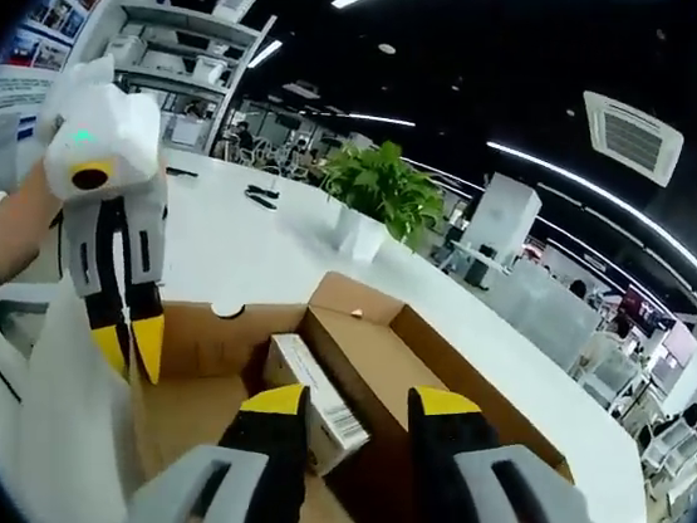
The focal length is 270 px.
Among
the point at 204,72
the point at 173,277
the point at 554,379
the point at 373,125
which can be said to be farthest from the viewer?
the point at 373,125

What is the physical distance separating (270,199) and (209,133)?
1.385 metres

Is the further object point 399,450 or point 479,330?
point 479,330

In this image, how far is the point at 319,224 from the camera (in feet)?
3.058

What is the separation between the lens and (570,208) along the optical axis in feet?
13.077

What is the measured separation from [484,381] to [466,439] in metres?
0.231

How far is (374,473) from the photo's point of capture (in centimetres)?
14.9

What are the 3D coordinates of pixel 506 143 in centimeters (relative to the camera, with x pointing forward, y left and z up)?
(336.1, -250.0, 188.8)

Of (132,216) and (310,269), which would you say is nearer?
(132,216)

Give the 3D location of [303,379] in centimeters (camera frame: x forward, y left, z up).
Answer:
(18.9, 3.5, -9.1)

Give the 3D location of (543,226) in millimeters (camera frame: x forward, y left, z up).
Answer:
(4798, -4413, 821)

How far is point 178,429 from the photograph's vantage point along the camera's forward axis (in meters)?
0.148

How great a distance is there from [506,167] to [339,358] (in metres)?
5.831

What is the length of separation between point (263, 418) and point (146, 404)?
0.172m

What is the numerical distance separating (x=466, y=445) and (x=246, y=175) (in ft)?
4.676

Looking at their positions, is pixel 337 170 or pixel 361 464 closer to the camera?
pixel 361 464

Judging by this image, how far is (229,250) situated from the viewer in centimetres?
46.7

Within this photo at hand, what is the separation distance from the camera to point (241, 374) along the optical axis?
23.1 centimetres

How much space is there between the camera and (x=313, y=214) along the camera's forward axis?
103.9cm

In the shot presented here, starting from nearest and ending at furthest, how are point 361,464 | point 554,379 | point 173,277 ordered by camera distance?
point 361,464
point 173,277
point 554,379

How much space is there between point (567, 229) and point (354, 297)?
6.324 meters

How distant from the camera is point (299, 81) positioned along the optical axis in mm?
4244

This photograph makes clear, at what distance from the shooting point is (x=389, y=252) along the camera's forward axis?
1.011m
